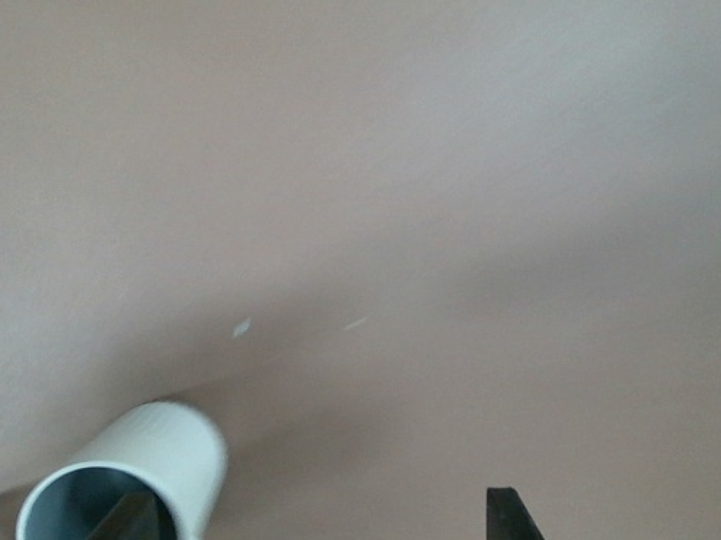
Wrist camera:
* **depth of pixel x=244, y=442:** 349 millimetres
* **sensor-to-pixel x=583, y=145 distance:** 333 millimetres
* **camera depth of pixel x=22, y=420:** 342 millimetres
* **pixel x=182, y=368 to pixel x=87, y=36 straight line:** 199 millimetres
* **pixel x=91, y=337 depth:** 338 millimetres
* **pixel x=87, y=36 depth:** 318 millimetres
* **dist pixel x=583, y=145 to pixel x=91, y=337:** 317 millimetres
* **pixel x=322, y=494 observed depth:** 355 millimetres
